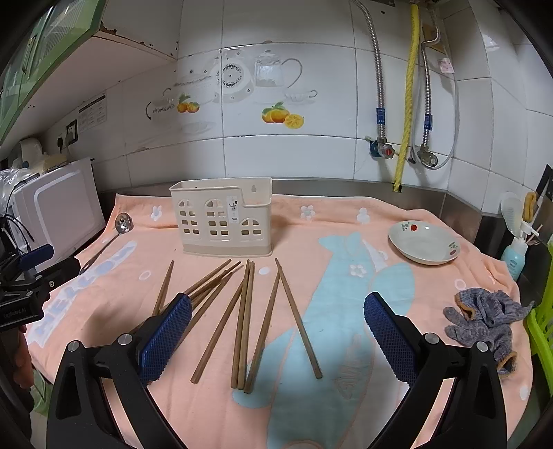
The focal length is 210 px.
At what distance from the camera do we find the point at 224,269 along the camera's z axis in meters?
0.379

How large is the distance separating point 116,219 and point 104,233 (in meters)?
0.064

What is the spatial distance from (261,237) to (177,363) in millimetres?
263

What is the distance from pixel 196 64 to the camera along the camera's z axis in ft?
1.245

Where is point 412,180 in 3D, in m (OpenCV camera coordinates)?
(0.378, -0.152, 0.486)

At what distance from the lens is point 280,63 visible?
380mm

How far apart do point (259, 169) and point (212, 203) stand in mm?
199

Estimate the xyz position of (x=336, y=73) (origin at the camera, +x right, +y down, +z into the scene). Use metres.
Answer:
(0.144, -0.382, 0.382)

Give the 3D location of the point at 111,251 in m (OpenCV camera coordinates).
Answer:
(-0.423, 0.043, 0.427)

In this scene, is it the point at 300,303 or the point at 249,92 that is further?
the point at 249,92

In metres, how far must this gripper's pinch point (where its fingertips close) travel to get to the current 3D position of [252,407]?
0.147

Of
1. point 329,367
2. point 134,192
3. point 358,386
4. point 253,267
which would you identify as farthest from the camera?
point 134,192

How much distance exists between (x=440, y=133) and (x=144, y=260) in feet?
2.646

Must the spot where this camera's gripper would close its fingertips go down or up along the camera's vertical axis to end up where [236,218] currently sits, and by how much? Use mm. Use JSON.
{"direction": "up", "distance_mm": 66}

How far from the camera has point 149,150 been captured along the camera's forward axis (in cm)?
49.5

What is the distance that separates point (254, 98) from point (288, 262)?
0.383 m

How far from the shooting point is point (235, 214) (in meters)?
0.373

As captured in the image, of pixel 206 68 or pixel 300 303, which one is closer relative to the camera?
pixel 300 303

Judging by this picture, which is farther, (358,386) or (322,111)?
(322,111)

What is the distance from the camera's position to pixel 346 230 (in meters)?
0.504

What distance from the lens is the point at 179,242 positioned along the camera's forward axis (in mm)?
461

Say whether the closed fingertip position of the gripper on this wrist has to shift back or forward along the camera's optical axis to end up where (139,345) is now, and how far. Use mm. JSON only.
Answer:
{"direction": "back", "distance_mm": 70}

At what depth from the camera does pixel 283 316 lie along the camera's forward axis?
282mm

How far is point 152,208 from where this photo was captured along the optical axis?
535 mm

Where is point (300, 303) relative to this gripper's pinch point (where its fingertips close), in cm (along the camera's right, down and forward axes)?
(3.5, 6.5, 17.6)

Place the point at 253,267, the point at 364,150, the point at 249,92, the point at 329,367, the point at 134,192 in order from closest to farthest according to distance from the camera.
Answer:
1. the point at 329,367
2. the point at 253,267
3. the point at 249,92
4. the point at 364,150
5. the point at 134,192

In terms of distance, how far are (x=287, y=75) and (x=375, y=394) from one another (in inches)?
23.59
